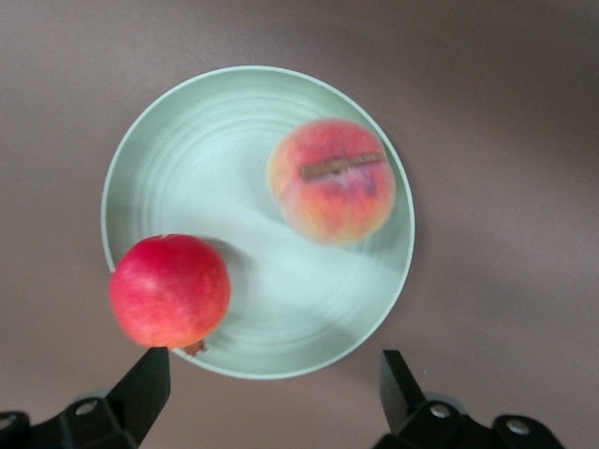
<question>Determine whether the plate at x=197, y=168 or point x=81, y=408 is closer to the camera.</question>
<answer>Point x=81, y=408 is in front.</answer>
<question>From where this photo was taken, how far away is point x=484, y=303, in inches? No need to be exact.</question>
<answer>The depth is 11in.</answer>
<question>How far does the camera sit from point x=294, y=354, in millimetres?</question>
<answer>About 285mm.</answer>
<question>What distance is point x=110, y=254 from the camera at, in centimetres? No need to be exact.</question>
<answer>I'd say 27cm.</answer>
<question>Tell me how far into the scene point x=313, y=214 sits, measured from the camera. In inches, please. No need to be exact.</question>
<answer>9in.</answer>
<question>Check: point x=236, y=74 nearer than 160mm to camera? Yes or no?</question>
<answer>No</answer>
